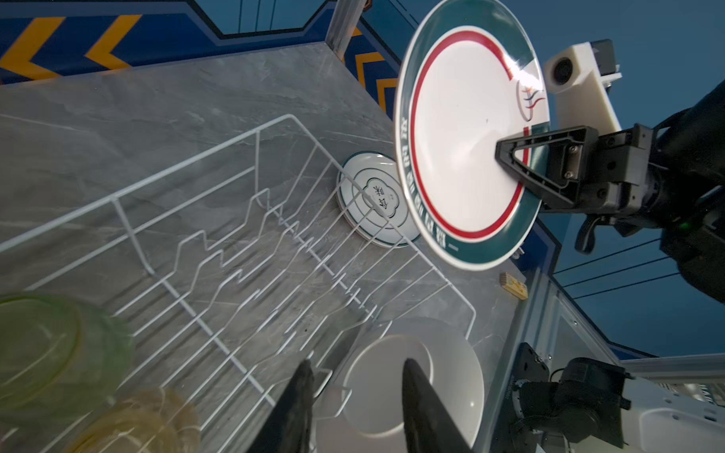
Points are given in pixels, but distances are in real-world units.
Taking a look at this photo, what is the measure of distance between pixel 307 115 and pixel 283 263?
284mm

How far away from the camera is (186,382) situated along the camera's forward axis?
0.880ft

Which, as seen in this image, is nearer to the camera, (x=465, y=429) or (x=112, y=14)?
(x=465, y=429)

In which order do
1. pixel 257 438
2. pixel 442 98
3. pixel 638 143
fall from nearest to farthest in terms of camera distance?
pixel 257 438, pixel 442 98, pixel 638 143

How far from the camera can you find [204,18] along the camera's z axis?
429 millimetres

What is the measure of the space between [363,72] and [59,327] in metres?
0.713

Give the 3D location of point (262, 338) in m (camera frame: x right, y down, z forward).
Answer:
(-0.119, 0.124, 0.316)

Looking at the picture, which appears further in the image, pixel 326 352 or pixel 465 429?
pixel 326 352

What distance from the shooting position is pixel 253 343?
12.18 inches

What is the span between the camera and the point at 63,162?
0.295 m

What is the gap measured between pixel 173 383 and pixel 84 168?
250 millimetres

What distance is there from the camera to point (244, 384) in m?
0.290

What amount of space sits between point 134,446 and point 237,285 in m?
0.177

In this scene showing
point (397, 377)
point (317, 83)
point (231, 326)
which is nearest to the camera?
point (397, 377)

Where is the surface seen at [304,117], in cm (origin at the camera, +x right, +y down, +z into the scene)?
(-11.0, -19.2, 50.0)

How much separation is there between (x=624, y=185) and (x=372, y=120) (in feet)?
1.527

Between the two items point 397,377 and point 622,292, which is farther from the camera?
point 622,292

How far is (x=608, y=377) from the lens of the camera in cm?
35.3

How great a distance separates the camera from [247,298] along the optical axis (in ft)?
1.065

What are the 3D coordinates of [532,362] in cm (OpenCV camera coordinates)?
(31.3, 23.4, 49.9)

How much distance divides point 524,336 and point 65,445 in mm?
642

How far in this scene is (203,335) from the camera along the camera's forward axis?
29.0 centimetres

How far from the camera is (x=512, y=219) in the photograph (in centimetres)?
23.2
